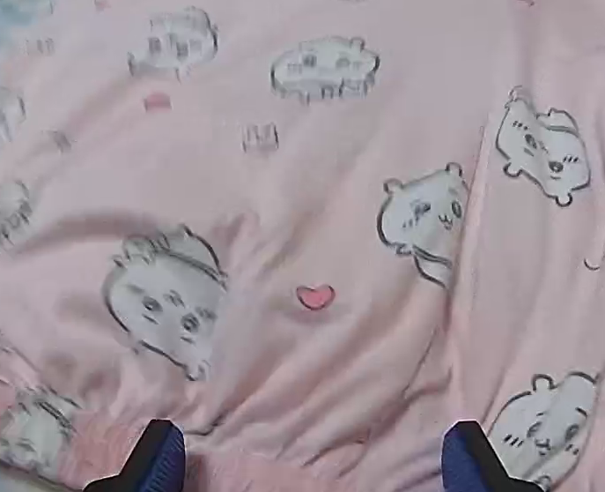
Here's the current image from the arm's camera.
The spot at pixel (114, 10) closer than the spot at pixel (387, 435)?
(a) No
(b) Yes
(a) No
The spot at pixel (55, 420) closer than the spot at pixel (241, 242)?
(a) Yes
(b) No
(a) Yes
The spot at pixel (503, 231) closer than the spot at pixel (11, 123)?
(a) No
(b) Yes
(b) Yes
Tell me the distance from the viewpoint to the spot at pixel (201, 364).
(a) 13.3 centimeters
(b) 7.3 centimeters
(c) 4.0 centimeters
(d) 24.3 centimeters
(a) 13.3 centimeters
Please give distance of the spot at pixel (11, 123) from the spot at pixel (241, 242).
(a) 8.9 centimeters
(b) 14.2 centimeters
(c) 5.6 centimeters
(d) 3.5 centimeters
(b) 14.2 centimeters
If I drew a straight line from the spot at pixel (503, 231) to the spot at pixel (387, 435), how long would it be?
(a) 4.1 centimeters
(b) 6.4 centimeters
(b) 6.4 centimeters
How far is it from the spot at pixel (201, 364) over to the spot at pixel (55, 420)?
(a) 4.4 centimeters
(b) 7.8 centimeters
(a) 4.4 centimeters
